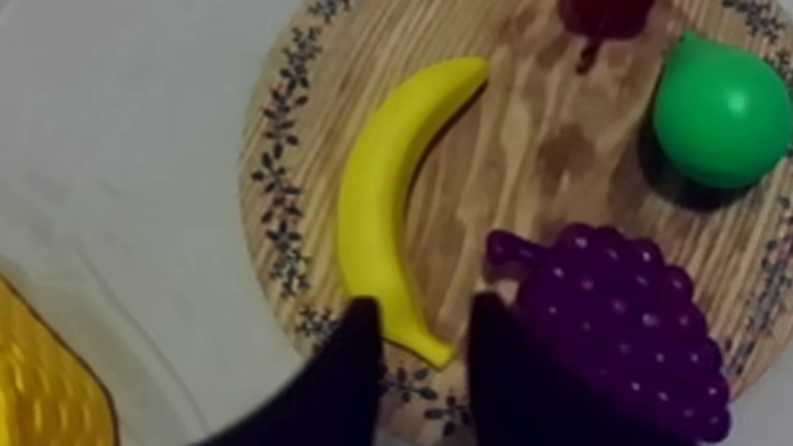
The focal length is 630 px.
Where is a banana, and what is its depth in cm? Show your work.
Position in the image: (420, 104)
Edge pixels: (387, 337), (421, 71)
Apparent size = sqrt((421 - 387)^2 + (337 - 71)^2) = 268 px
True size: about 13.4 cm
Distance from the camera = focal length * true size / apparent size = 630 * 13.4 / 268 = 31.5 cm
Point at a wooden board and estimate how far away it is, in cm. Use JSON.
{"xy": [543, 161], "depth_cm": 32.7}
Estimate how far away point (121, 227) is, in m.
0.372
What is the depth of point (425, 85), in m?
0.316
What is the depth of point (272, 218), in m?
0.337
